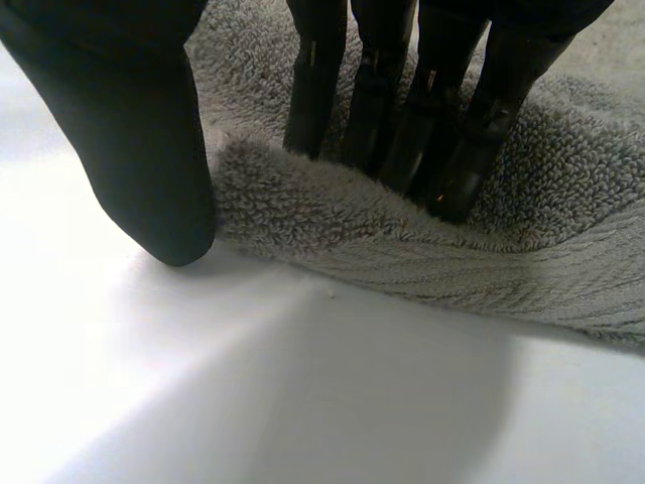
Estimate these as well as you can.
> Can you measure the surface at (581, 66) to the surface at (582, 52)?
1.7 cm
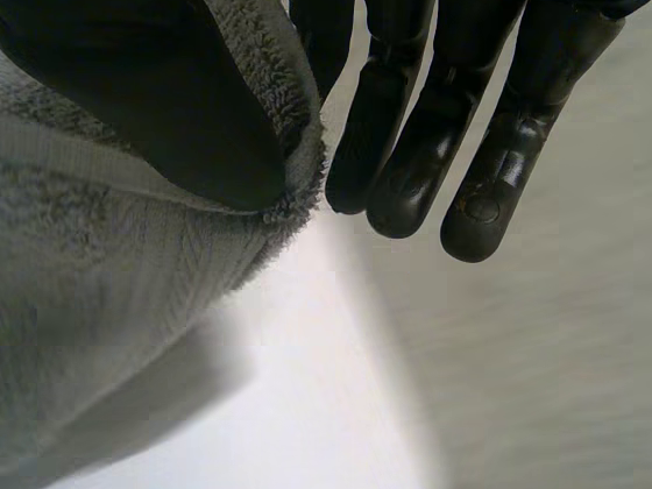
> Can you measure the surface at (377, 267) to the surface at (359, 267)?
2.7 cm
